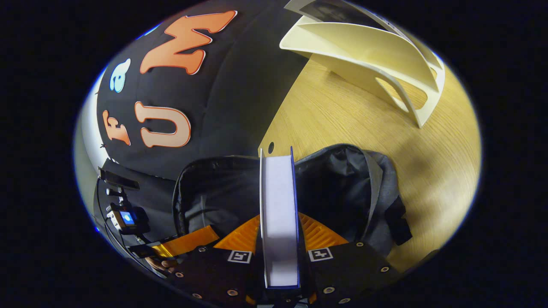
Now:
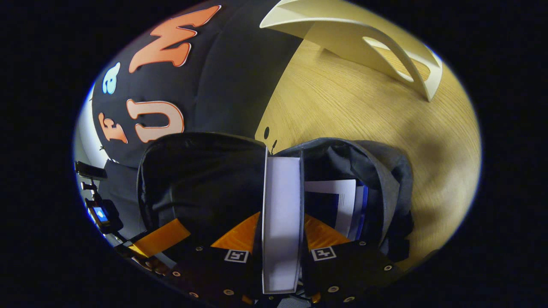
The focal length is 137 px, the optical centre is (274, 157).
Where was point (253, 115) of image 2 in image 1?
[258, 129]
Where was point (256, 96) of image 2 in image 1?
[263, 111]
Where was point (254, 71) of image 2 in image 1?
[264, 87]
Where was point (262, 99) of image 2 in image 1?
[268, 115]
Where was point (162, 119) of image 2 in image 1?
[170, 126]
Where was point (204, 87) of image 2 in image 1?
[215, 99]
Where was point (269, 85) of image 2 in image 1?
[276, 101]
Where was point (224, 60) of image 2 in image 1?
[236, 74]
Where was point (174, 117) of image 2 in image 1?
[182, 125]
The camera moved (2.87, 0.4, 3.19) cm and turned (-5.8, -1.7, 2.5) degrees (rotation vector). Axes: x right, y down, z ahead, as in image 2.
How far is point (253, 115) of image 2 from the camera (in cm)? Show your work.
Match in image 1: (258, 129)
Lens distortion: too large to triangulate
Depth ≈ 57.0 cm
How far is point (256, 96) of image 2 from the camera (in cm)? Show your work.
Match in image 1: (263, 111)
Lens distortion: too large to triangulate
Depth ≈ 48.5 cm
